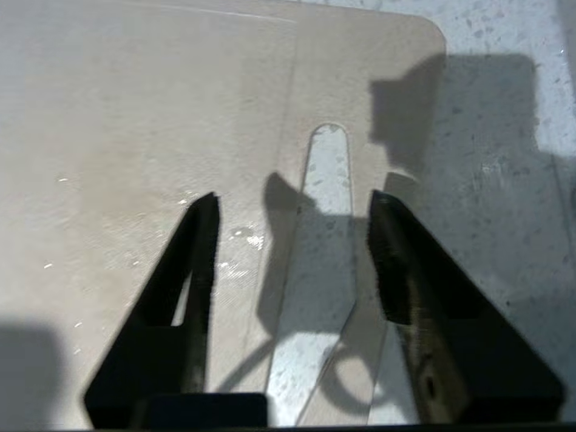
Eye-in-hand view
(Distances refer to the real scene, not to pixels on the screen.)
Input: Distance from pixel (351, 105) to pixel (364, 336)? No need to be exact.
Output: About 108mm.
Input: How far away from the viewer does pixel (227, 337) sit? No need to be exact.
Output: About 190mm.
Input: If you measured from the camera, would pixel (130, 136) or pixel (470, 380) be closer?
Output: Pixel (470, 380).
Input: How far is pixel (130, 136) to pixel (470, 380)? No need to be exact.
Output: About 177mm.
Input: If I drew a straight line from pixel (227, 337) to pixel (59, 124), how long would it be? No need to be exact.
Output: About 140mm.
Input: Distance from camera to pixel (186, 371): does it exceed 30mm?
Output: Yes.
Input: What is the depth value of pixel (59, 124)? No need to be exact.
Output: About 192mm.
